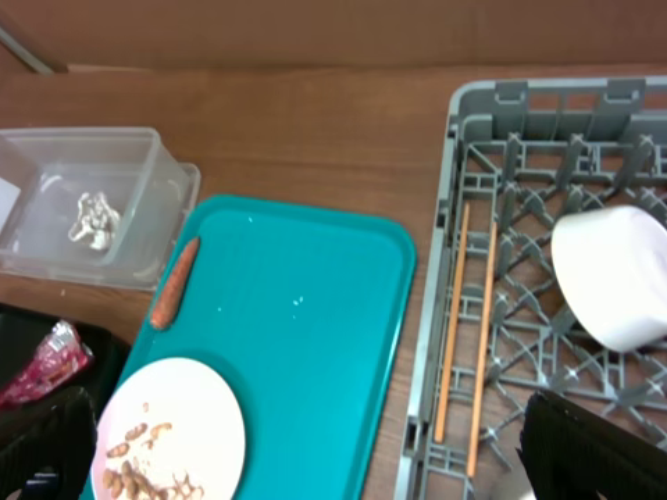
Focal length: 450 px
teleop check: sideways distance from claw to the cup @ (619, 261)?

22.7 centimeters to the right

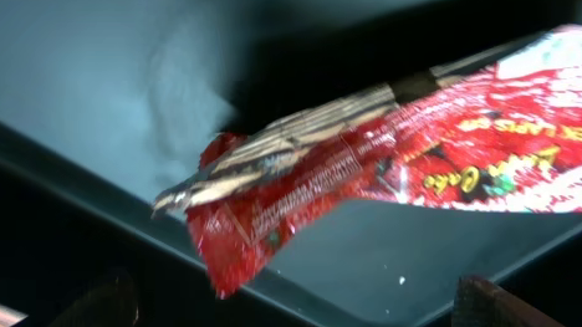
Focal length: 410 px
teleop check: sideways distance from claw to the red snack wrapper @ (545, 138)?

6.9 centimeters to the right

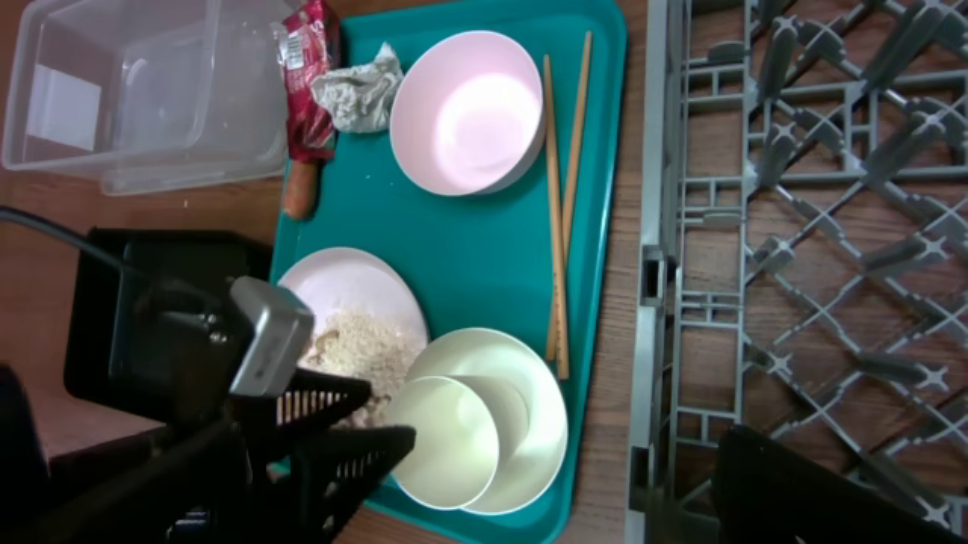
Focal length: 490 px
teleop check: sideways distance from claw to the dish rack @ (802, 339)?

18.7 centimeters to the right

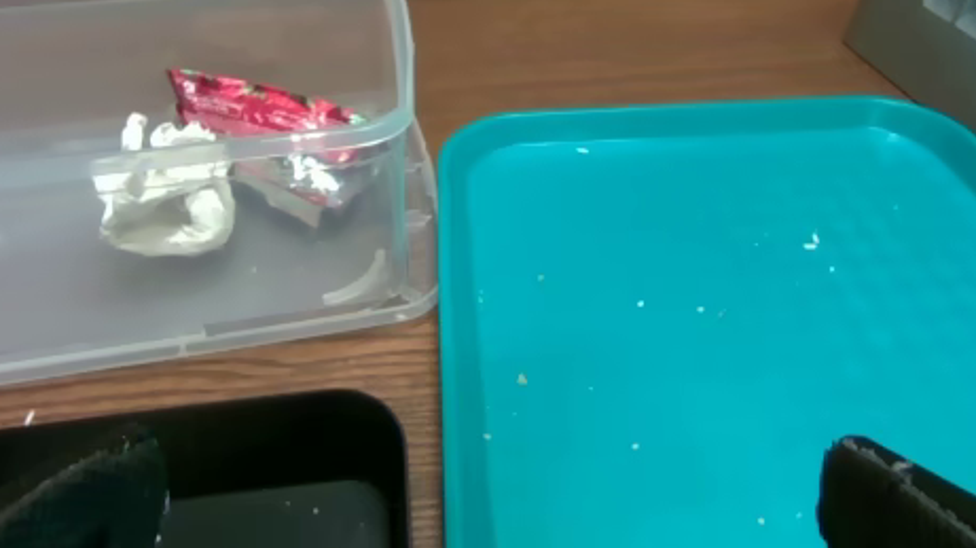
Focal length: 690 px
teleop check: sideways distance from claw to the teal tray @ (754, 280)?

12.1 centimeters to the right

